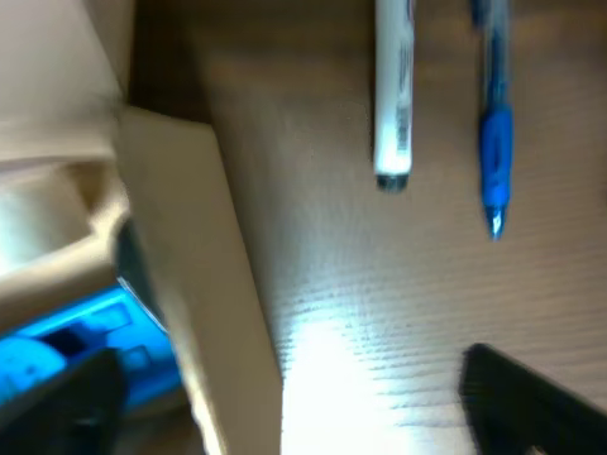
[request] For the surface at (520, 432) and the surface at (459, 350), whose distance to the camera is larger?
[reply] The surface at (459, 350).
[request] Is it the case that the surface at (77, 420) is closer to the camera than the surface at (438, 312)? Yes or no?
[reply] Yes.
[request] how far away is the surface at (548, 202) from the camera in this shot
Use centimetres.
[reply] 19.2 cm.
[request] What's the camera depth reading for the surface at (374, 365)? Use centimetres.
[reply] 20.7 cm.
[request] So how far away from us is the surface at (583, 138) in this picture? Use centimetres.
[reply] 18.7 cm.
